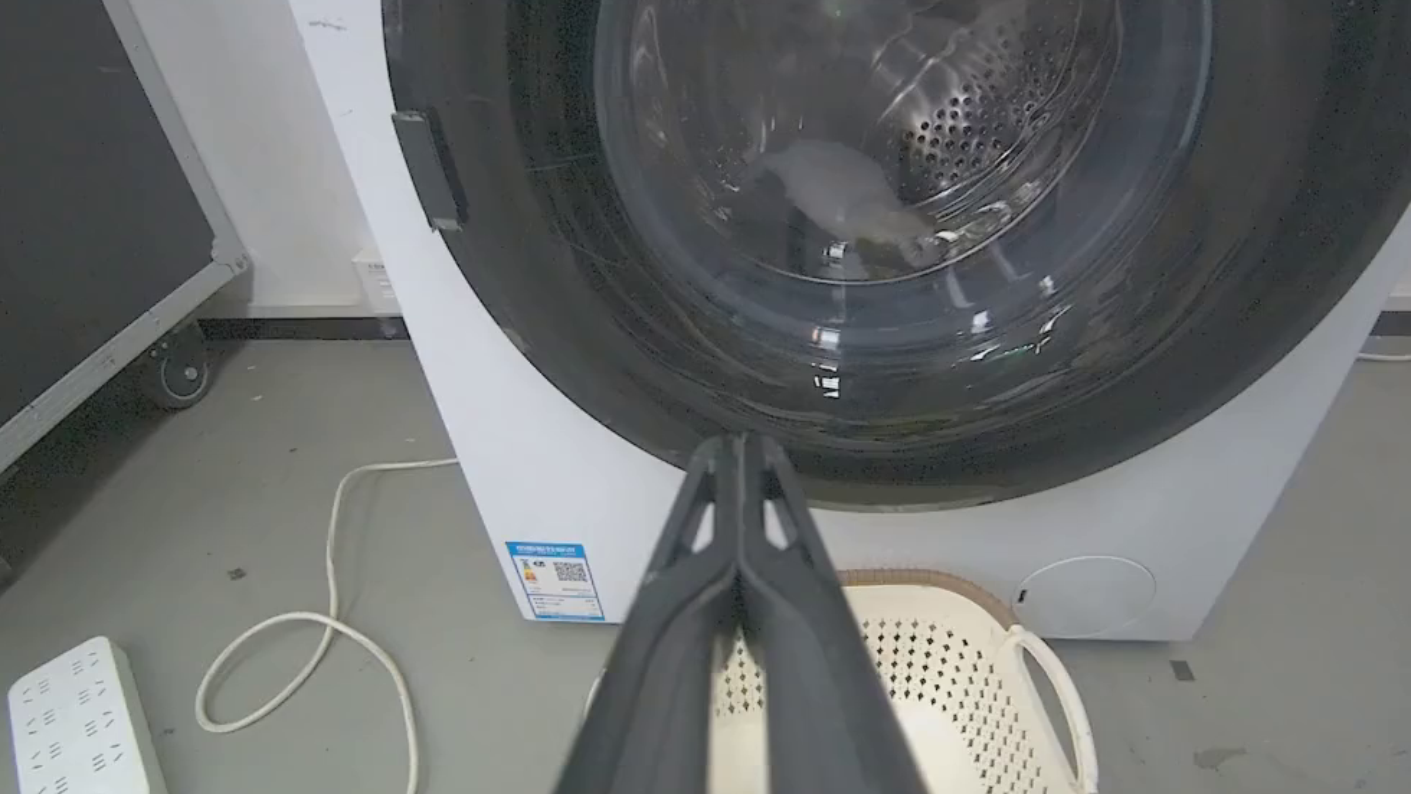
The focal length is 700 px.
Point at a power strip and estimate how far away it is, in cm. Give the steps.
Location: (92, 788)
Opposite edges: (20, 783), (151, 746)
Span in the image = sqrt((151 - 20)**2 + (783 - 746)**2) = 136 px
Real span ~ 11.6 cm
Depth = focal length * real span / span in the image = 700 * 11.6 / 136 = 59.7 cm
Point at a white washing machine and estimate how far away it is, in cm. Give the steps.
Location: (930, 190)
Opposite edges: (392, 275), (1395, 275)
Span in the image = 1395 - 392 = 1003 px
Real span ~ 60.2 cm
Depth = focal length * real span / span in the image = 700 * 60.2 / 1003 = 42.0 cm
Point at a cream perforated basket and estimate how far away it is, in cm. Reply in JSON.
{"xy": [949, 641], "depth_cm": 56.0}
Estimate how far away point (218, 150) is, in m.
0.999
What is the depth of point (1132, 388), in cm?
39.6
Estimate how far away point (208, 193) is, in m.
1.023
